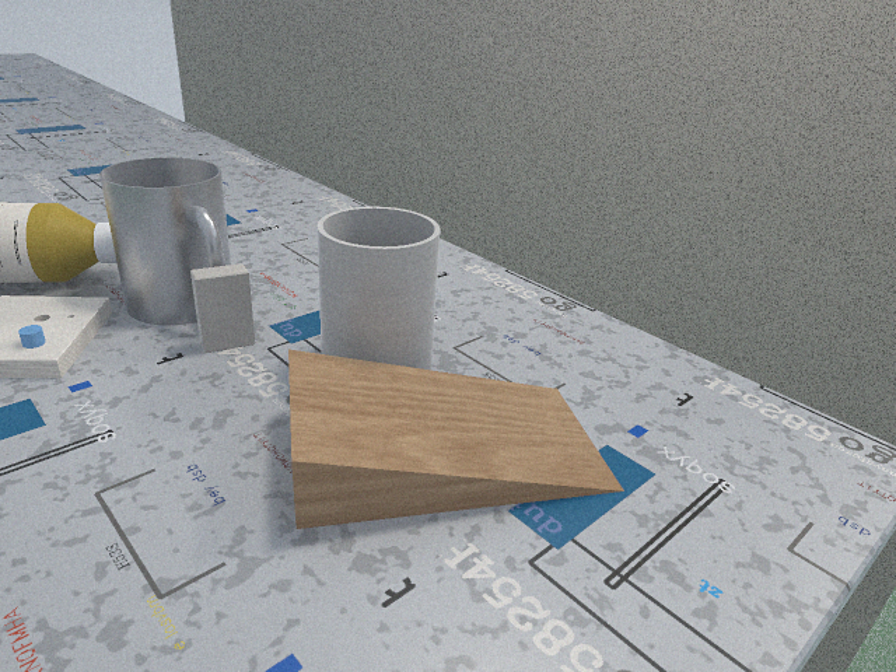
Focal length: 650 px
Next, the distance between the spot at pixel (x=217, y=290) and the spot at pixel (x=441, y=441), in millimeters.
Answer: 179
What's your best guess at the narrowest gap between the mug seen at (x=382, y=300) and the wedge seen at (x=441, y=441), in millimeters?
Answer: 6
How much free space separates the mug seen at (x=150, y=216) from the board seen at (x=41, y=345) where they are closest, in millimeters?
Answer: 9
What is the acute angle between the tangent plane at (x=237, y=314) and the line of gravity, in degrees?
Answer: 0
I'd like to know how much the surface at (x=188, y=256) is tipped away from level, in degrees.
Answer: 90
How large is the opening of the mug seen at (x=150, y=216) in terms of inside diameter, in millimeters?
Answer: 71
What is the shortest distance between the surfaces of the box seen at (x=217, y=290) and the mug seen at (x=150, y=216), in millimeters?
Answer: 3
